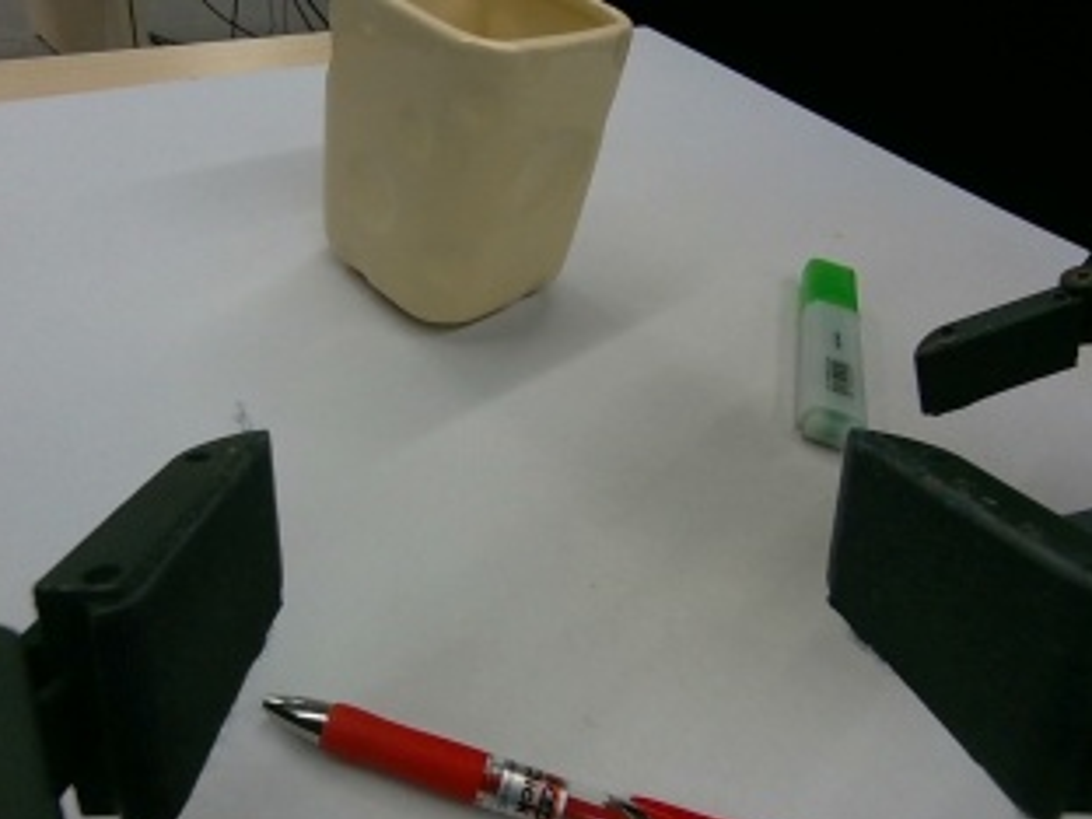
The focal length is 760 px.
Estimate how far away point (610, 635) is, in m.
0.22
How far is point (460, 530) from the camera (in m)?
0.23
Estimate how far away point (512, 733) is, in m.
0.19
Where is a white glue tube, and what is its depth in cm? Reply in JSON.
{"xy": [827, 351], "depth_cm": 31.5}
